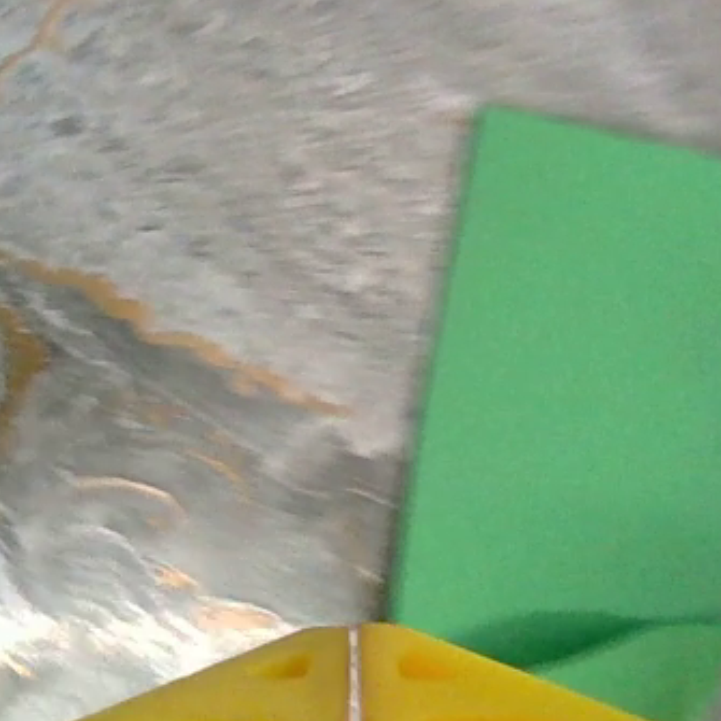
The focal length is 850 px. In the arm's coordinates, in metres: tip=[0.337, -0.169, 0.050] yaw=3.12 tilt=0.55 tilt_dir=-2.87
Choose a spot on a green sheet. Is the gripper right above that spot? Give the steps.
Green sheet: pixel (640, 289)
Going straight down, the gripper lands at: (217, 528)
Offset right in the picture ≈ 0.083 m
Offset up in the picture ≈ 0.027 m
Picture right, in the arm's axes = (cos(yaw), sin(yaw)) = (cos(3.12), sin(3.12)) = (-1.000, 0.022)
Picture up, in the arm's axes = (-sin(yaw), cos(yaw)) = (-0.022, -1.000)
Move = offset right · picture right + offset up · picture up = 0.083 · (-1.000, 0.022) + 0.027 · (-0.022, -1.000) = (-0.084, -0.025) m
Target = tip + move = (0.337, -0.169) + (-0.084, -0.025) = (0.253, -0.194) m
Length of the move = √((-0.084)² + (-0.025)²) = 0.088 m
Lined up (within 0.02 m)? 0.088 ≥ 0.02, so no
